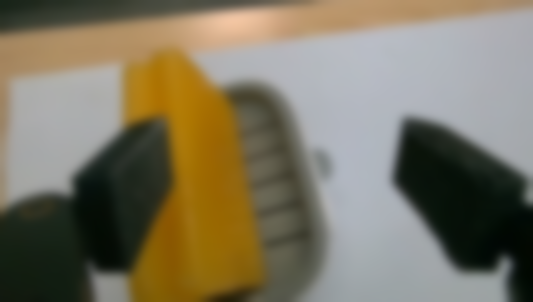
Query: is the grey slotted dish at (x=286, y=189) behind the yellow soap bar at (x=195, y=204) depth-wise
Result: yes
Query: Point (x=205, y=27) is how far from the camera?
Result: 29.9 cm
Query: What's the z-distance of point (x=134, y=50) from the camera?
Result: 27.7 cm
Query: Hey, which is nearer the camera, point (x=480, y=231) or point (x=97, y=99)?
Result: point (x=480, y=231)
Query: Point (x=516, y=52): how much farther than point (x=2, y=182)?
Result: 10.5 cm
